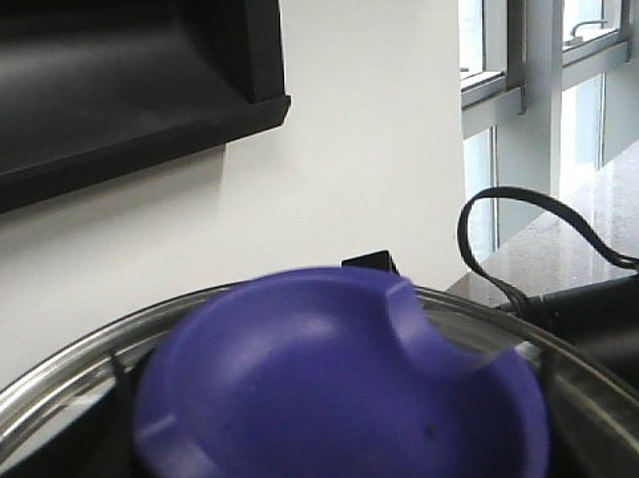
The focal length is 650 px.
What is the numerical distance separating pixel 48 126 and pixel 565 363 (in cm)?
31.6

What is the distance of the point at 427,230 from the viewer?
79.9 cm

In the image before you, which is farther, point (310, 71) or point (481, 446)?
point (310, 71)

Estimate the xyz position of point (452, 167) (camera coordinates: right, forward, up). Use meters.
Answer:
(0.168, 0.818, 0.090)

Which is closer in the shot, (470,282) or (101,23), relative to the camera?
(101,23)

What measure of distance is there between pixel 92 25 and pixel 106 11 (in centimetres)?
1.6

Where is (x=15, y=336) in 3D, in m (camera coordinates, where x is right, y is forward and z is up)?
(-0.196, 0.434, -0.062)

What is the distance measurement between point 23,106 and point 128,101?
0.07 metres

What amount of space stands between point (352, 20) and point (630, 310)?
0.44 meters

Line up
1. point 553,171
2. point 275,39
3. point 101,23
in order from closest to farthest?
point 101,23 < point 275,39 < point 553,171

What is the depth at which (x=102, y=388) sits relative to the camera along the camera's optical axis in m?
0.18

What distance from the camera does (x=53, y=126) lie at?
38.3 centimetres

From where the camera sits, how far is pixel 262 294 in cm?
11.7

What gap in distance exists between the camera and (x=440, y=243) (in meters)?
0.83

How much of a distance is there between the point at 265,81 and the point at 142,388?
405 mm

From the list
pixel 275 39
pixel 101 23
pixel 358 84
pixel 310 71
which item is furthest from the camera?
pixel 358 84

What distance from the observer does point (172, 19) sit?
46.5 centimetres

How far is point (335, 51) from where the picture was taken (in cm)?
60.8

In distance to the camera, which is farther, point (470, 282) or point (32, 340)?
point (470, 282)

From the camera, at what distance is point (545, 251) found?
0.94 metres

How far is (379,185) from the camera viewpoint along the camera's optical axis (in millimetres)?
706

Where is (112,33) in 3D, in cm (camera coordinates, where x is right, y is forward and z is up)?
(-13.6, 43.1, 13.5)

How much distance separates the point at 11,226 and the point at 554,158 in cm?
147.9
